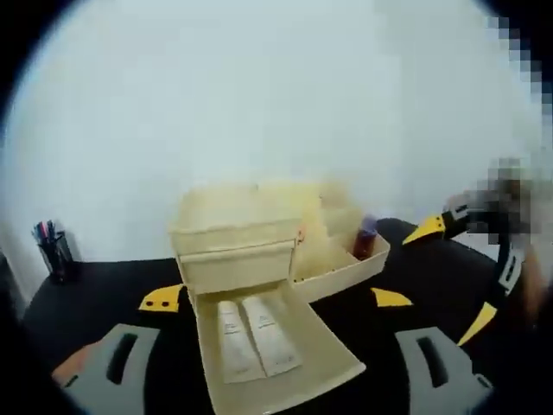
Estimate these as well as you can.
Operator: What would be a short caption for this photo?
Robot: Cream organiser with two white tubes in its drawer
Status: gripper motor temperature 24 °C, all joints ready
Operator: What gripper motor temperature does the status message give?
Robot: The status message gives a gripper motor temperature of 24 °C.
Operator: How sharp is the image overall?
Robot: Rather soft and blurry
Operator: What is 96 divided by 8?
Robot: 12
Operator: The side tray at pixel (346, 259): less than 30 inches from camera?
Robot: yes
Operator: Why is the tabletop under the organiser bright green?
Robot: The tabletop isn't green; it is black.
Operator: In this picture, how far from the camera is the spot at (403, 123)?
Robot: around 21.0 inches
